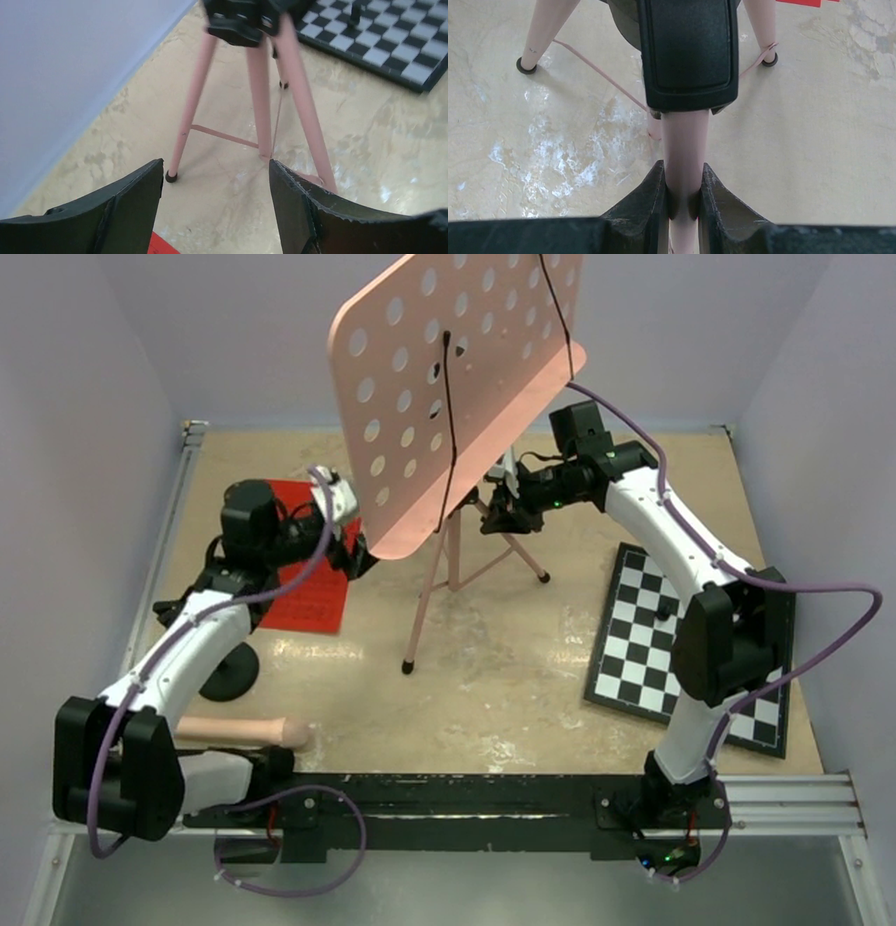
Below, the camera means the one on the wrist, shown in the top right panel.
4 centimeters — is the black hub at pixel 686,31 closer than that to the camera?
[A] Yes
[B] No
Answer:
B
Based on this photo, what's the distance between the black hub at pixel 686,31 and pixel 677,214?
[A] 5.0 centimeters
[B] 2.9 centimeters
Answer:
A
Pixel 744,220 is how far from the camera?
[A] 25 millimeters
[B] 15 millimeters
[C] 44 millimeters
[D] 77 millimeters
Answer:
D
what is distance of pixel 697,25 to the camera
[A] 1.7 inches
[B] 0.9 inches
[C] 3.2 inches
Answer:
C
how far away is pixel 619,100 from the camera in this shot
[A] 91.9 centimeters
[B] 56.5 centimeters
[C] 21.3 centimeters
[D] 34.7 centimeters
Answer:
D
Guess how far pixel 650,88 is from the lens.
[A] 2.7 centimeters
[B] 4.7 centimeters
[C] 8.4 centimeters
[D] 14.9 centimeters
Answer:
C
